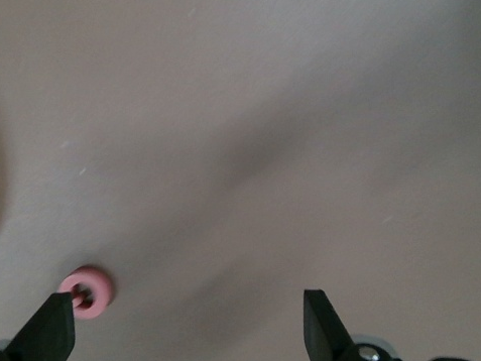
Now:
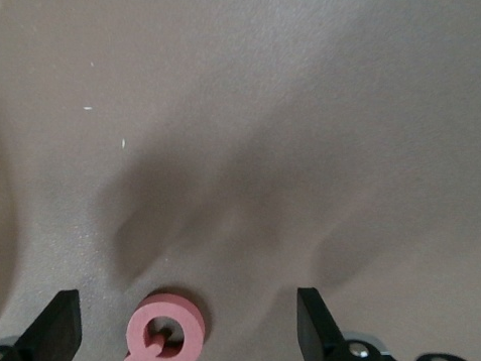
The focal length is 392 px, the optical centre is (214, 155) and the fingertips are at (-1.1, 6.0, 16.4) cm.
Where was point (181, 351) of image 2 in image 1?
[92, 306]
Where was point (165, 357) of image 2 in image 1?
[81, 308]
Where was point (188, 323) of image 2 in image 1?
[100, 290]
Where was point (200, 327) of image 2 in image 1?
[107, 294]
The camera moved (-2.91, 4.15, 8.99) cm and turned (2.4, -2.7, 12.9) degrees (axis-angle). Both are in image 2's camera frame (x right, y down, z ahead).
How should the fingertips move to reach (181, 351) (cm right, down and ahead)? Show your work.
In image 1: (92, 306)
Lens distortion: small
With the camera's turn undone = (92, 306) rotated by (-2.4, 2.7, -12.9) degrees = (148, 345)
Shift in x = 148 - 181 = -33 px
Pixels from centre = 148 - 214 = -66 px
Depth = (focal length * move right - pixels from centre * move ahead) / shift = (392 * (-2.91) - (-66) * 8.99) / (-33) = (-1140.72 - (-593.34)) / (-33) = -547.38 / (-33) = 16.6 cm
Right of the camera = (x - centre x) * depth / focal length = (181 - 214) * 16.6 / 392 = -1.4 cm
Down from the camera = (y - centre y) * depth / focal length = (351 - 155) * 16.6 / 392 = 8.3 cm
From the fingertips = (right, down, depth) - fingertips = (-1.4, 8.3, 16.6) - (-1.1, 6.0, 16.4) = (-0.3, 2.3, 0.2) cm
Would the fingertips close on that exact spot? no
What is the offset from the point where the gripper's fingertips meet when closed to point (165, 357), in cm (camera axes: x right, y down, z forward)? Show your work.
In image 1: (81, 308)
Lens distortion: small
With the camera's turn undone = (81, 308) rotated by (-2.4, 2.7, -12.9) degrees = (138, 349)
Shift in x = 138 - 165 = -27 px
Pixels from centre = 138 - 214 = -76 px
Depth = (focal length * move right - pixels from centre * move ahead) / shift = (392 * (-2.91) - (-76) * 8.99) / (-27) = (-1140.72 - (-683.24)) / (-27) = -457.48 / (-27) = 16.9 cm
Right of the camera = (x - centre x) * depth / focal length = (165 - 214) * 16.9 / 392 = -2.1 cm
Down from the camera = (y - centre y) * depth / focal length = (357 - 155) * 16.9 / 392 = 8.7 cm
From the fingertips = (right, down, depth) - fingertips = (-2.1, 8.7, 16.9) - (-1.1, 6.0, 16.4) = (-1.0, 2.7, 0.5) cm
Would the fingertips close on that exact spot? no
